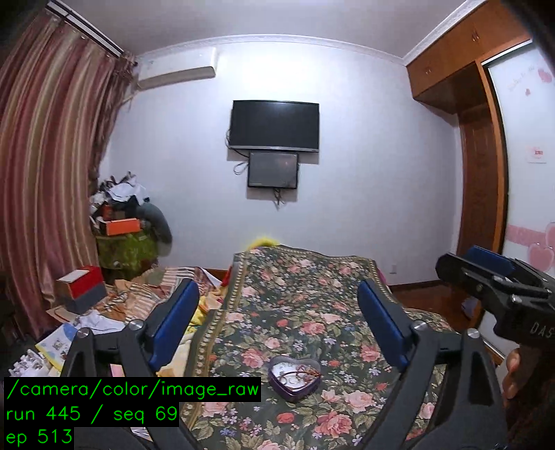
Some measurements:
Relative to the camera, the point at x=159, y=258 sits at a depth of 179 cm.
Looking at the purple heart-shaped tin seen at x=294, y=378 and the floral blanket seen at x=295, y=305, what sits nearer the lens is the purple heart-shaped tin.
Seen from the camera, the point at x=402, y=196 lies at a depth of 176 cm.
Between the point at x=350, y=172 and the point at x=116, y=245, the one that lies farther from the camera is the point at x=350, y=172.
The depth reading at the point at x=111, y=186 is 137 cm.
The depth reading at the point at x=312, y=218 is 178 cm.
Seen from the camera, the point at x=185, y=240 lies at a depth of 178 cm.
